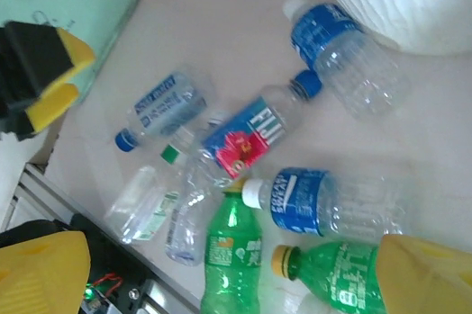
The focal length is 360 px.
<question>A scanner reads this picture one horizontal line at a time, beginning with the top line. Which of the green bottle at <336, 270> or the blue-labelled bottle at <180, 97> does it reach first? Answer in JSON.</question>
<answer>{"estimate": "the blue-labelled bottle"}</answer>
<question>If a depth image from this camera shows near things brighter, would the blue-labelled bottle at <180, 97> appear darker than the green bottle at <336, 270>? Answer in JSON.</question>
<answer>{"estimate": "yes"}</answer>
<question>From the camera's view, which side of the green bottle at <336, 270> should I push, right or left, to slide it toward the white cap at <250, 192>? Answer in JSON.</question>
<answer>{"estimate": "right"}</answer>
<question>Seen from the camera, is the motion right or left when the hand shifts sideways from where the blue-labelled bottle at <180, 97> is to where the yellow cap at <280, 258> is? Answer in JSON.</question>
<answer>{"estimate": "right"}</answer>
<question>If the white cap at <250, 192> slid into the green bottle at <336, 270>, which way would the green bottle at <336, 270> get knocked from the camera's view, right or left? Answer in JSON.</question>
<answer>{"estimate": "right"}</answer>
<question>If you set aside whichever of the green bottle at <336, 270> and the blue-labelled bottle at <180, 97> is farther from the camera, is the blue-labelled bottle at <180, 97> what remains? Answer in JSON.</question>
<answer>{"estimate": "no"}</answer>
